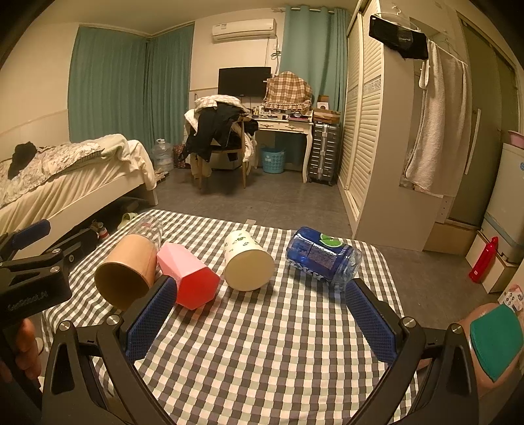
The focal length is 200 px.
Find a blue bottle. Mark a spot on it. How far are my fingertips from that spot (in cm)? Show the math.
Where the fingertips would meet: at (263, 274), depth ≈ 12.9 cm
Blue bottle: at (330, 260), depth ≈ 26.6 cm
Forward = object depth − fingertip depth = 26.6 − 12.9 = 13.7 cm
Right of the fingertips ≈ 9.4 cm
Down from the fingertips ≈ 2.1 cm
Distance = √(forward² + right² + down²) = √(13.7² + 9.4² + 2.1²) = 16.7 cm
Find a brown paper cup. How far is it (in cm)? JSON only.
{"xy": [124, 278], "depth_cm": 24.9}
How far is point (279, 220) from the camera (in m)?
1.524
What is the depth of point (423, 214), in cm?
104.7
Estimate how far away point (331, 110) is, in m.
2.025
